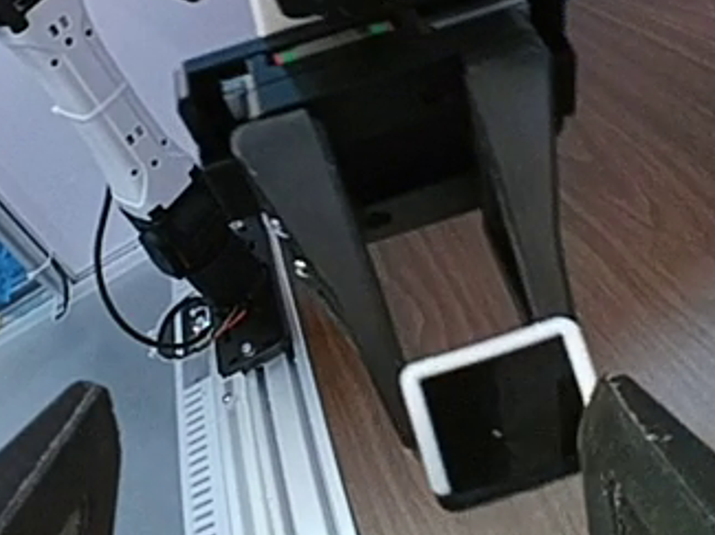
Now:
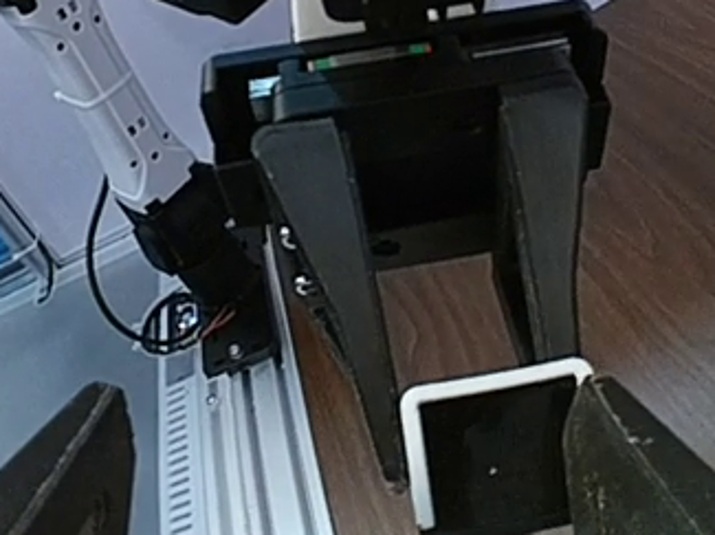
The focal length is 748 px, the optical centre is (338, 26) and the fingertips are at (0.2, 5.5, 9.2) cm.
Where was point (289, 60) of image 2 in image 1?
[256, 56]
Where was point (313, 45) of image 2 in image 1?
[277, 38]
